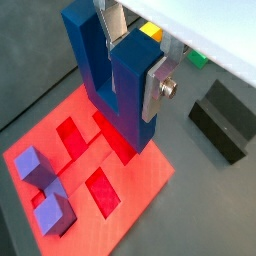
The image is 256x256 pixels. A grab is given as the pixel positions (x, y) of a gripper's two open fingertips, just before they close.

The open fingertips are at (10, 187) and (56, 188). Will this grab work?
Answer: No

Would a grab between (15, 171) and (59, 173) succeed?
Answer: Yes

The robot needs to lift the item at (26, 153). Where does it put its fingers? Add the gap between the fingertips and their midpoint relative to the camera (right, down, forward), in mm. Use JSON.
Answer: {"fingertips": [[22, 182], [51, 156]], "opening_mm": 54, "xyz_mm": [-146, 50, 259]}

